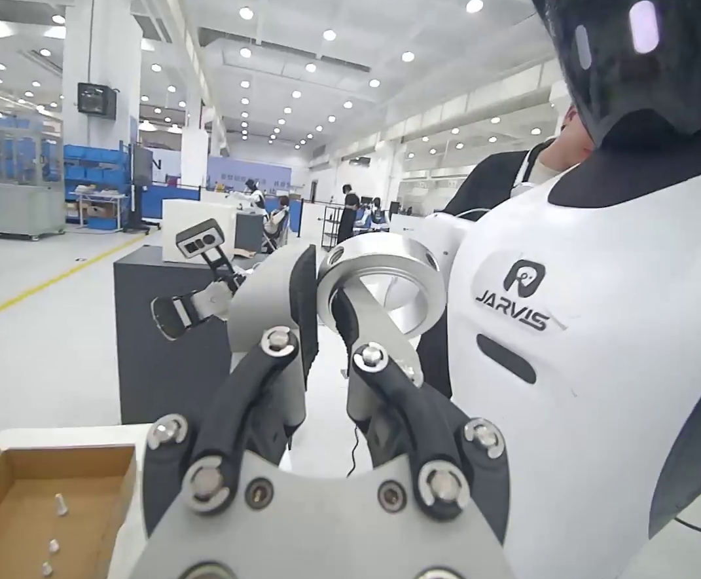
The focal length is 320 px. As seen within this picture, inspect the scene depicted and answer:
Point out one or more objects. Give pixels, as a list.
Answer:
- metal collar [384,283]

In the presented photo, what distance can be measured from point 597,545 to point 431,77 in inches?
358.05

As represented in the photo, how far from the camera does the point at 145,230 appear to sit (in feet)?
19.689

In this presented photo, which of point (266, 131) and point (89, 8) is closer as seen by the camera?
point (89, 8)

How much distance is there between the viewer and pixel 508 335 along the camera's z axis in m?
0.278

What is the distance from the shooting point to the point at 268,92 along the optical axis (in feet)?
25.049

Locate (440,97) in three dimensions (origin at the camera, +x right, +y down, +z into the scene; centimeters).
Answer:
(223.0, -471.4, 755.5)

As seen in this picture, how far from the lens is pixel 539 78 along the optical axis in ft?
19.758

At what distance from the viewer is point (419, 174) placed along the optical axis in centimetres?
782.9

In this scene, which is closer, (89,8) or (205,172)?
(89,8)

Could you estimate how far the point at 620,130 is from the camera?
282 millimetres

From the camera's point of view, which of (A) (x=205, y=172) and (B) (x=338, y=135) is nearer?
(A) (x=205, y=172)

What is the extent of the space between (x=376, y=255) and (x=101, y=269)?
475.7 centimetres

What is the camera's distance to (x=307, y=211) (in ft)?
24.331

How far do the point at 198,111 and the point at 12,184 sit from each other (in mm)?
4723

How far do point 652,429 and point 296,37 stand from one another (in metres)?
9.149

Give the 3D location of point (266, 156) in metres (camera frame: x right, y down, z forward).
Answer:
(-2.201, -3.502, 7.941)

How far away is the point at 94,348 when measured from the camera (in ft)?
6.884
